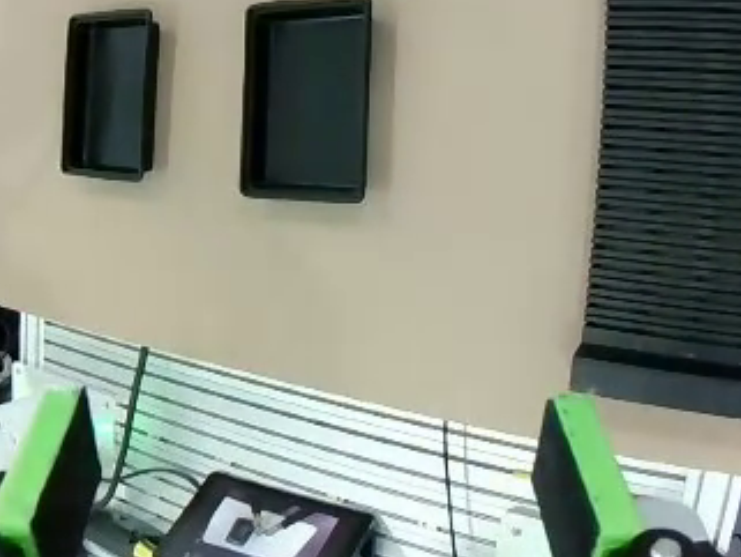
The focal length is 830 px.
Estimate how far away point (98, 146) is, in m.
0.957
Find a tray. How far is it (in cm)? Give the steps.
Location: (308, 49)
Endpoints: (245, 95), (368, 99)
Apparent span = sqrt((368 - 245)^2 + (99 - 95)^2) = 123 px
True span ≈ 12.4 cm
Distance = focal length * true span / apparent span = 830 * 12.4 / 123 = 83.7 cm
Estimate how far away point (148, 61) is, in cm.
88.6
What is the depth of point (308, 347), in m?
0.802
